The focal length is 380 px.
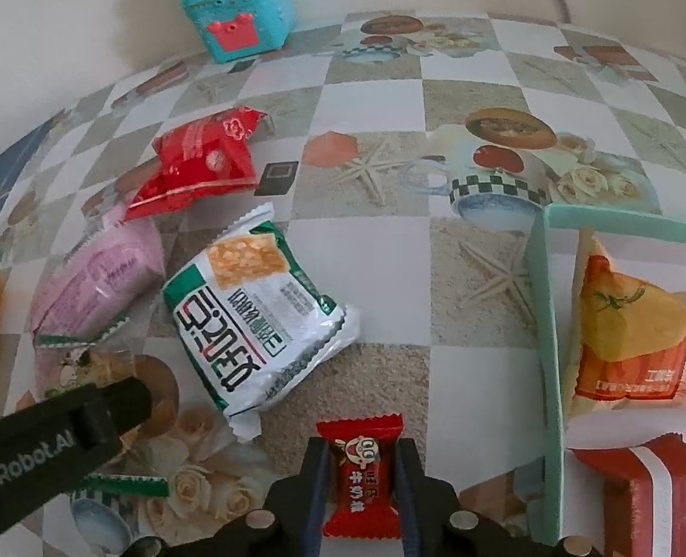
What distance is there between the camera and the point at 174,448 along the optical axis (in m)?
0.134

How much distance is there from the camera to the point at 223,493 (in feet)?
0.399

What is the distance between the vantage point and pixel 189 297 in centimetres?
13.3

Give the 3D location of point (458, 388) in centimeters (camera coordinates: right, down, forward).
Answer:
(4.2, 3.9, 12.7)

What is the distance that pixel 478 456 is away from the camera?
11.3cm

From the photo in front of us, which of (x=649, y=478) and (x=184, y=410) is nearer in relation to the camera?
(x=649, y=478)

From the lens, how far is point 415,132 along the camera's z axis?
0.196 meters

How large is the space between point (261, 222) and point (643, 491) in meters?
0.170

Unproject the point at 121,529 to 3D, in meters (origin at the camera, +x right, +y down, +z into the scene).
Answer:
(-0.103, 0.106, 0.118)

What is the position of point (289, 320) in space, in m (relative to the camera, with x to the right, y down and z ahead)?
(-0.018, 0.014, 0.124)

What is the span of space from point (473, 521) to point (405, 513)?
2.1cm

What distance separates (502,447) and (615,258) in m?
0.098

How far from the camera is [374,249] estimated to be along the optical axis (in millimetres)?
162

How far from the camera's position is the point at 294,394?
0.447 ft

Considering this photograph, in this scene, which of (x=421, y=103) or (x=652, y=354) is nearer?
(x=652, y=354)

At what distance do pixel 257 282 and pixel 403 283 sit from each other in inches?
2.30

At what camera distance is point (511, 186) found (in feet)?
0.551

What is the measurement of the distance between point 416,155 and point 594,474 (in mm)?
167

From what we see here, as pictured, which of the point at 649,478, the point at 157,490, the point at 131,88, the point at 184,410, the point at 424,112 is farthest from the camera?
the point at 131,88

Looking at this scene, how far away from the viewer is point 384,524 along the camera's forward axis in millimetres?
99

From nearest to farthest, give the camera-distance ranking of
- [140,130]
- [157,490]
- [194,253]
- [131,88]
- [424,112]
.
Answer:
1. [157,490]
2. [194,253]
3. [424,112]
4. [140,130]
5. [131,88]

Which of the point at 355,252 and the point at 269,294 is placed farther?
the point at 355,252

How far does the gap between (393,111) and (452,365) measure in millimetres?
155
